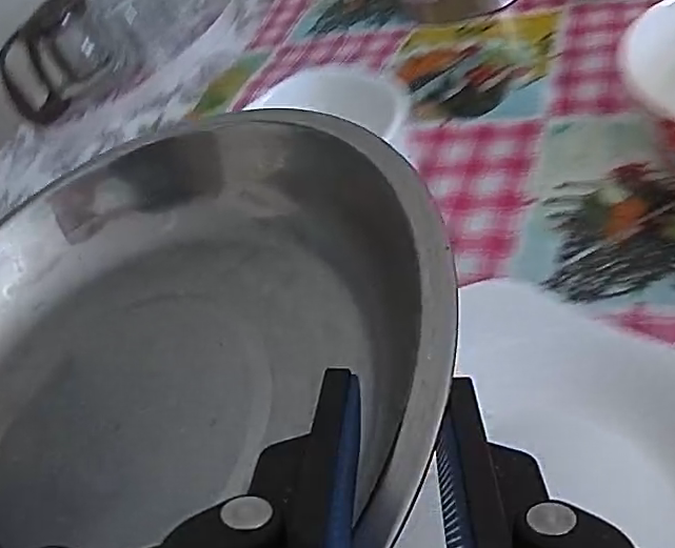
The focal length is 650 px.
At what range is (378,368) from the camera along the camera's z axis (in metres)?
0.143

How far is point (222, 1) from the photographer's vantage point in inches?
24.68

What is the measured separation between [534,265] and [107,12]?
0.473m

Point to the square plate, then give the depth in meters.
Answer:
(640,428), 0.204 meters

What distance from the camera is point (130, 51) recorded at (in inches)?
22.92

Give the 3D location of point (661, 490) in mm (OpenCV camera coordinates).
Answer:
(108, 76, 191)

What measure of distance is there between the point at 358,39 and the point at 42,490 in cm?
41.7

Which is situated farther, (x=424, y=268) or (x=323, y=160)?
(x=323, y=160)

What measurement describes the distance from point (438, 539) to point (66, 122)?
0.573m

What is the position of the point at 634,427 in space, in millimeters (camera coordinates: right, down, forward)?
(103, 56, 206)

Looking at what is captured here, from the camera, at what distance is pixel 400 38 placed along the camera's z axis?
0.458 m

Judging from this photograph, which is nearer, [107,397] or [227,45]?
[107,397]

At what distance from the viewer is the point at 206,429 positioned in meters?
0.155

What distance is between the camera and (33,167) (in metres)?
0.608

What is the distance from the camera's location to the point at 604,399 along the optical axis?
0.216 meters

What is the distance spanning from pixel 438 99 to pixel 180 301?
26.1cm

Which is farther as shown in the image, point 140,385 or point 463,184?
point 463,184

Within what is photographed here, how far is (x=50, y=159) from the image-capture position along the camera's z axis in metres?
0.597
